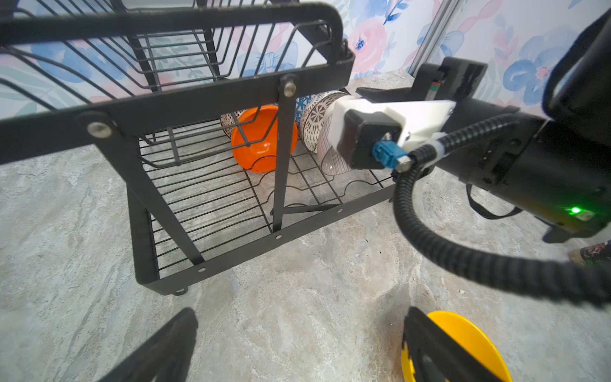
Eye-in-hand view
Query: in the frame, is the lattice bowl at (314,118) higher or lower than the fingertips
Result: higher
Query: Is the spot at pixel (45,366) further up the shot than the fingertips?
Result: no
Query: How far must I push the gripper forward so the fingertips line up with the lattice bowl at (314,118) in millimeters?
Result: 328 millimeters
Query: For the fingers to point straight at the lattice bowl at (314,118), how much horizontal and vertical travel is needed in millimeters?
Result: 29 millimeters to the right, 32 millimeters up
